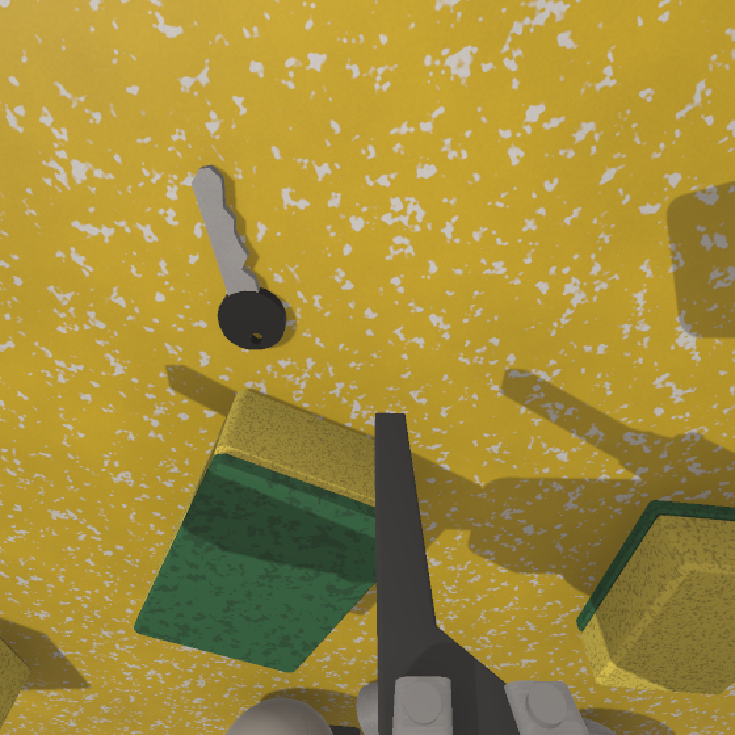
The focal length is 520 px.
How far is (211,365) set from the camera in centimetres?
16.5

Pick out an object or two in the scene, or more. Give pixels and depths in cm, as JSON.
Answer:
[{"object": "key", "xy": [240, 282], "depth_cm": 14.5}, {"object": "sponge", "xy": [268, 540], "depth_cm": 15.8}]

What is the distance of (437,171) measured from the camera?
0.130m

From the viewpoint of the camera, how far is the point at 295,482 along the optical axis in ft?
0.487

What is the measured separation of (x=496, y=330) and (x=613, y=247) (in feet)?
0.125

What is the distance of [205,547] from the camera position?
6.33 inches

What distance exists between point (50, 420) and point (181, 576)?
0.233 feet

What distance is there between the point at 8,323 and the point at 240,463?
0.281 feet

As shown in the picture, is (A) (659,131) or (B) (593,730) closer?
(A) (659,131)

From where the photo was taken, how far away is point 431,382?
0.167 metres

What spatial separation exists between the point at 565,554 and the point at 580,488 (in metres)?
0.040

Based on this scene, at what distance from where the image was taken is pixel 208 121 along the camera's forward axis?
0.124m

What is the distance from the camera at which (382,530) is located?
0.085 meters

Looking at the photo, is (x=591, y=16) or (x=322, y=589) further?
(x=322, y=589)

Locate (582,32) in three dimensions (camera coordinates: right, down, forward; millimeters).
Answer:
(46, -73, 112)

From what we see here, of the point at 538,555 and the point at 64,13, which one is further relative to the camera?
the point at 538,555

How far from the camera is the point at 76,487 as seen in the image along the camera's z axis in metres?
0.200

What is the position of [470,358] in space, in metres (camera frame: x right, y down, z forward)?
(0.032, -0.003, 0.161)
